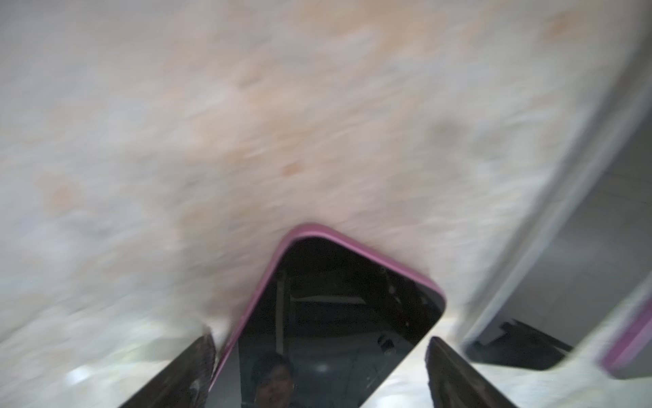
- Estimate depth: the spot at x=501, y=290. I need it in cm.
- 10.7 cm
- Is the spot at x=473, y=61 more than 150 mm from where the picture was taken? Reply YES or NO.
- NO
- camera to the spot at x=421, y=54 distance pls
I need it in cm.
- 6.5 cm
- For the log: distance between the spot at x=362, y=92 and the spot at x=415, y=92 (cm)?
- 1.7 cm
